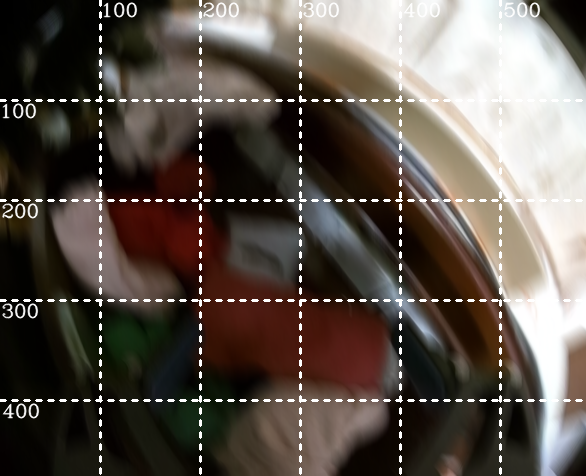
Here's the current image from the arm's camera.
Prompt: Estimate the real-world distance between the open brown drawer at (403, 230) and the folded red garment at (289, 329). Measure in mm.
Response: ~92 mm

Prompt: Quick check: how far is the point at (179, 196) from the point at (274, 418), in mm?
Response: ~202 mm

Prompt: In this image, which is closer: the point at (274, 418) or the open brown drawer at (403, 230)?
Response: the point at (274, 418)

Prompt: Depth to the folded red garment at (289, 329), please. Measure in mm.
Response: ~122 mm

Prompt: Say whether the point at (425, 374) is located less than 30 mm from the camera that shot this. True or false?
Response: false

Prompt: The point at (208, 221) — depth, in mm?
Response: ~169 mm

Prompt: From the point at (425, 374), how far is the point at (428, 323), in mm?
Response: ~159 mm

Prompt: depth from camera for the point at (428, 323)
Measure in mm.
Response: ~197 mm

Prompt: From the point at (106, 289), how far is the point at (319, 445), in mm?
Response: ~160 mm

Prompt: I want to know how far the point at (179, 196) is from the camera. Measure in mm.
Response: ~195 mm

